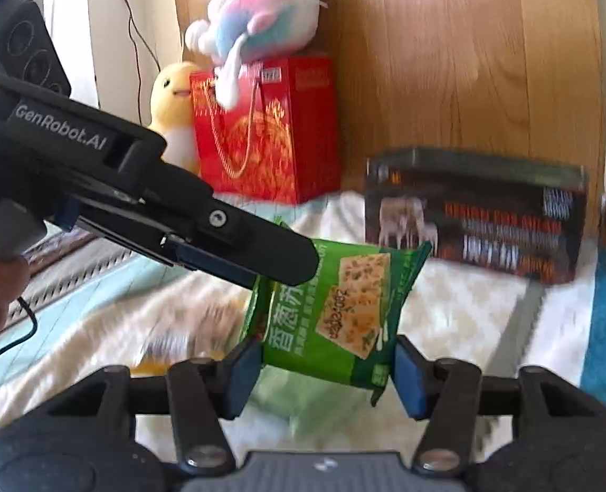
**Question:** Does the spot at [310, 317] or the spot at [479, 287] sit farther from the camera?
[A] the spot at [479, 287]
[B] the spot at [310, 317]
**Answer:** A

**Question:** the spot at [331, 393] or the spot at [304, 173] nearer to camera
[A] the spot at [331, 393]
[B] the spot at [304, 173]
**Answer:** A

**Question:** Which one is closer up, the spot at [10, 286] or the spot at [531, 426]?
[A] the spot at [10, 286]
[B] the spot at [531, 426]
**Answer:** B

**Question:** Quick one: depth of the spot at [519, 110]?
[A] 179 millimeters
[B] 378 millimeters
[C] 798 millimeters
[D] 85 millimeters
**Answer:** B

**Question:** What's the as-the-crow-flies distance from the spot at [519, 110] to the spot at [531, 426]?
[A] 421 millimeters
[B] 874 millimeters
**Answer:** A

